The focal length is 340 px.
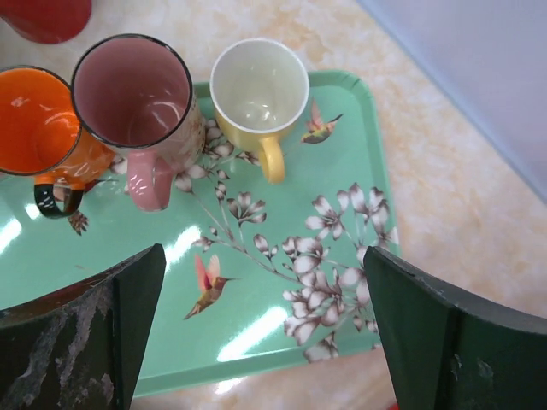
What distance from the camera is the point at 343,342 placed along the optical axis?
364mm

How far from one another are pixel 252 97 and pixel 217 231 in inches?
5.81

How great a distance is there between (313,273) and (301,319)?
51 millimetres

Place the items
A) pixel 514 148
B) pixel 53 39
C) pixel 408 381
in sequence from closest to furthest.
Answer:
1. pixel 408 381
2. pixel 53 39
3. pixel 514 148

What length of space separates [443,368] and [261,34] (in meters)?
0.387

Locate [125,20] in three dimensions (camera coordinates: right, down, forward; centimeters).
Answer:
(-16.3, -20.7, 36.5)

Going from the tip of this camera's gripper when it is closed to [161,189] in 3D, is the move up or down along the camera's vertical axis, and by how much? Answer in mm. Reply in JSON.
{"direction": "up", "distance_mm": 35}

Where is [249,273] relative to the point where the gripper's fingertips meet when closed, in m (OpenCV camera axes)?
(-0.021, 0.050, 0.210)

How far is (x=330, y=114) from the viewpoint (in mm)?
381

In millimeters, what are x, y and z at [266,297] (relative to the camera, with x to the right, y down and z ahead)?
(-8, 96, 359)

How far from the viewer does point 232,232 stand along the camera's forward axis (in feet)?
1.180

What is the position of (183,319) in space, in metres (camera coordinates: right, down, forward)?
(-0.094, 0.116, 0.348)

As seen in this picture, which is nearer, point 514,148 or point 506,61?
point 506,61

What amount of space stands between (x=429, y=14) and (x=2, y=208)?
1.616 ft

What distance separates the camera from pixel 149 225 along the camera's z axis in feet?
1.150

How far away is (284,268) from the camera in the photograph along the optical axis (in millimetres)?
363

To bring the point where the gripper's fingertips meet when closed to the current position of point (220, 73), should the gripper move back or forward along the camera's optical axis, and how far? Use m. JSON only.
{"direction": "forward", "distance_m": 0.126}

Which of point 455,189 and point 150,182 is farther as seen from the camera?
point 455,189

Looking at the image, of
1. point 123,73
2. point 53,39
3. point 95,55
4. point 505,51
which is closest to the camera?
point 95,55

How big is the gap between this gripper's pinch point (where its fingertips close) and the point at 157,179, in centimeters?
14.4

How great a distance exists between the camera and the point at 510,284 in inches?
15.62

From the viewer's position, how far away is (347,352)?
361 millimetres

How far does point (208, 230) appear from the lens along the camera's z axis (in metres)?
0.357

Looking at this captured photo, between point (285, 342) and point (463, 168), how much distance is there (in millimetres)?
292

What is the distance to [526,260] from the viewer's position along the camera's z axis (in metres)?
0.401

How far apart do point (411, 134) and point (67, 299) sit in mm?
391

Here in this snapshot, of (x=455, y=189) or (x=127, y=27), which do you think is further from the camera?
(x=455, y=189)
